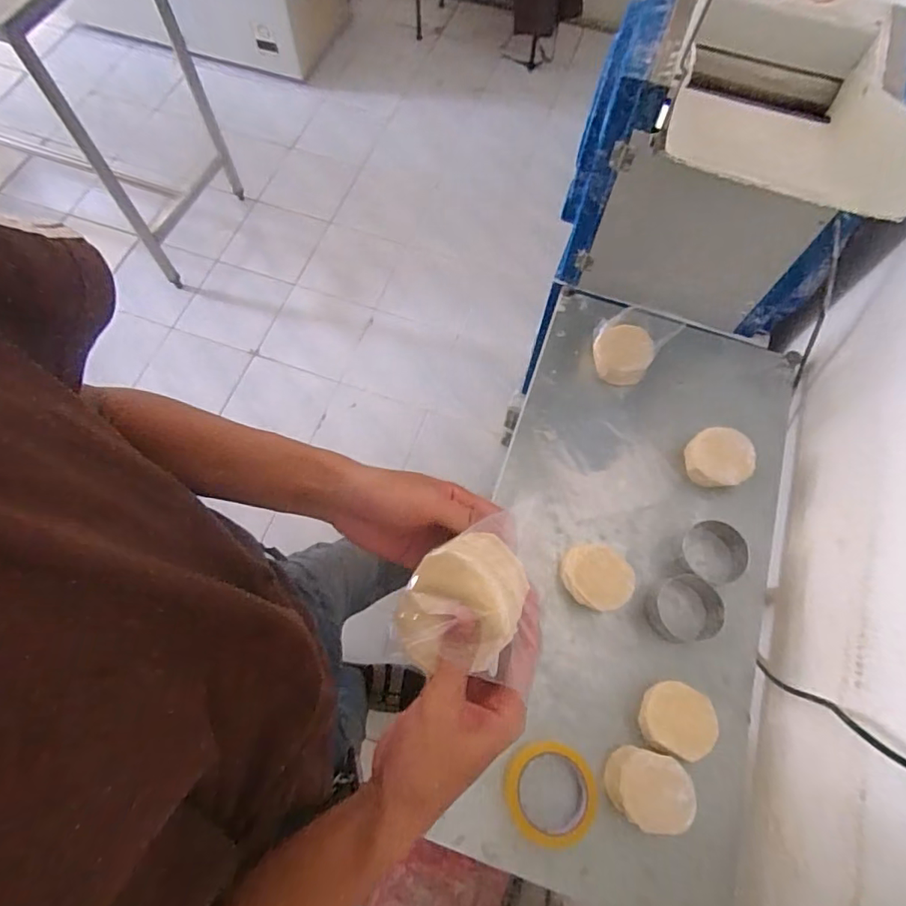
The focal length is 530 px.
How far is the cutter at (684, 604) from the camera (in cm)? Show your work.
Edge pixels: (644, 608), (724, 608)
Actual size across the view ≈ 10.2 cm
Size in pixels = 724 − 644 = 80 px
Distance = focal length × actual size / size in pixels = 530 × 10.2 / 80 = 67.6 cm
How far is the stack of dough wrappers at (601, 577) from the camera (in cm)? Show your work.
Edge pixels: (559, 577), (635, 577)
Actual size across the view ≈ 10.0 cm
Size in pixels = 635 − 559 = 76 px
Distance = focal length × actual size / size in pixels = 530 × 10.0 / 76 = 69.7 cm
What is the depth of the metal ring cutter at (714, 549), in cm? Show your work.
Edge pixels: (679, 553), (749, 553)
Actual size across the view ≈ 9.2 cm
Size in pixels = 749 − 679 = 70 px
Distance = focal length × actual size / size in pixels = 530 × 9.2 / 70 = 69.7 cm
